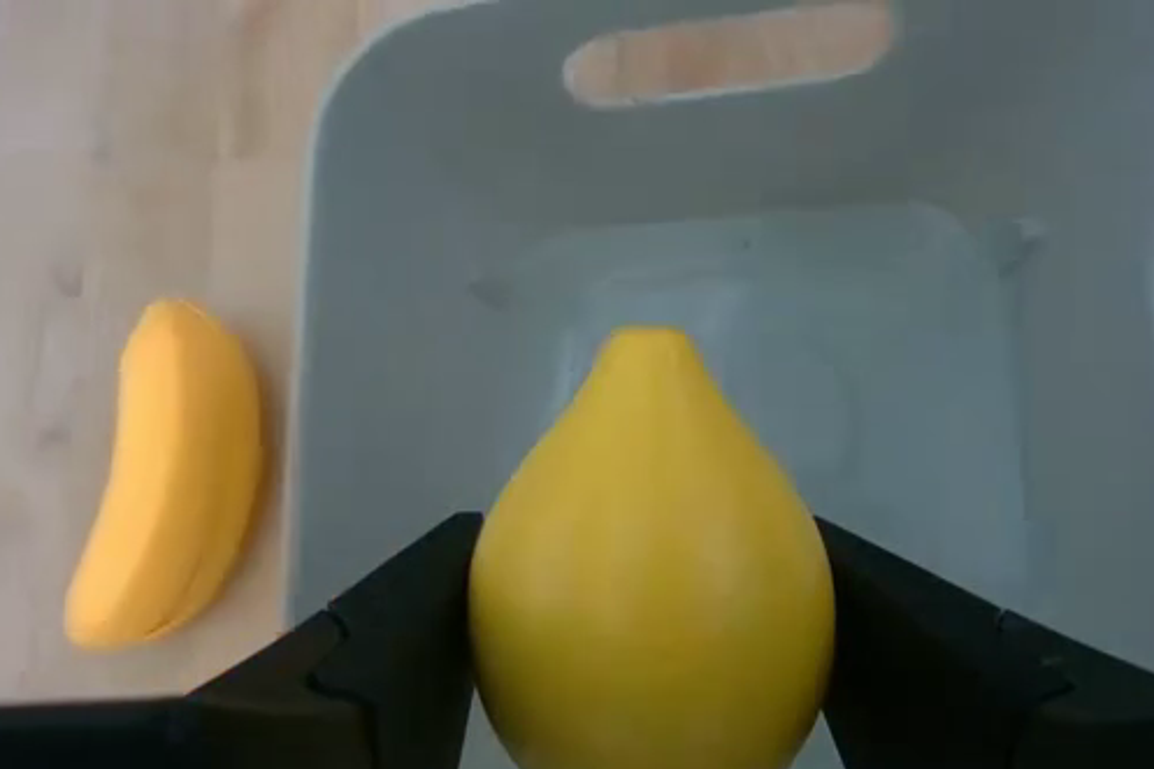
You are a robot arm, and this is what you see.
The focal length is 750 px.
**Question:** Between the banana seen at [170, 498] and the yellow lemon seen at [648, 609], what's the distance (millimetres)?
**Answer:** The distance is about 147 mm.

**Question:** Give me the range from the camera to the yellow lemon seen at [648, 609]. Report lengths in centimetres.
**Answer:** The camera is 7.6 cm from the yellow lemon seen at [648, 609].

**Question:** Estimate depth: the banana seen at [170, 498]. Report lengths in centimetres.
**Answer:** 17.9 cm.

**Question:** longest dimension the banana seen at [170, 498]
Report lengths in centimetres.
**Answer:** Probably 8.6 cm.

